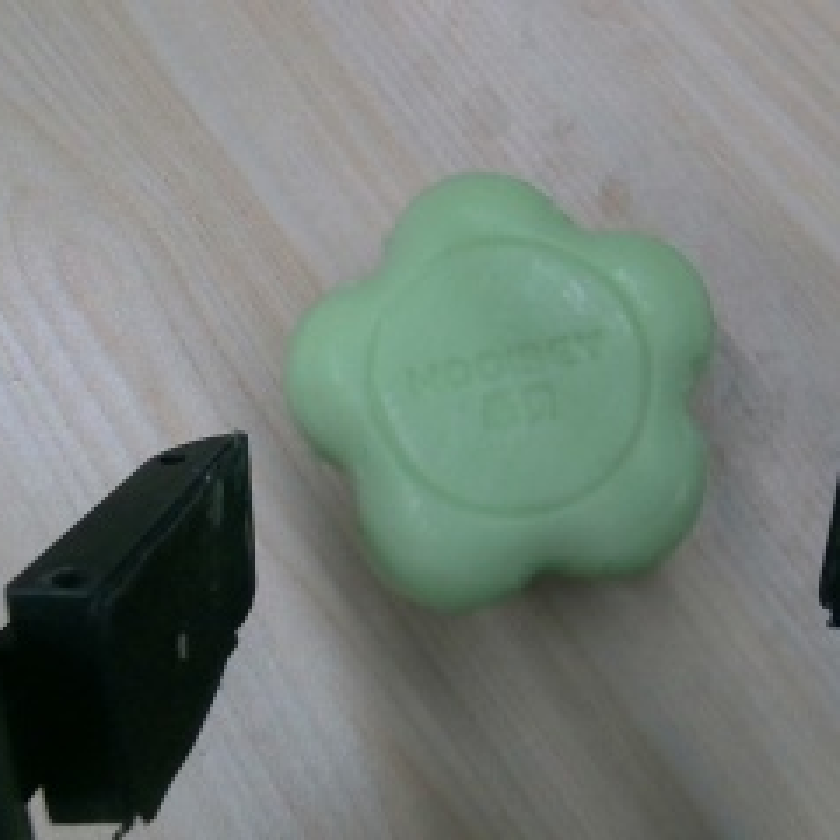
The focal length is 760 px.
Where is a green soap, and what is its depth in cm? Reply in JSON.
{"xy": [495, 369], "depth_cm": 10.5}
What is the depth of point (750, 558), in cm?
13.7
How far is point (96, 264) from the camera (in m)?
0.14
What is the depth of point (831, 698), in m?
0.13
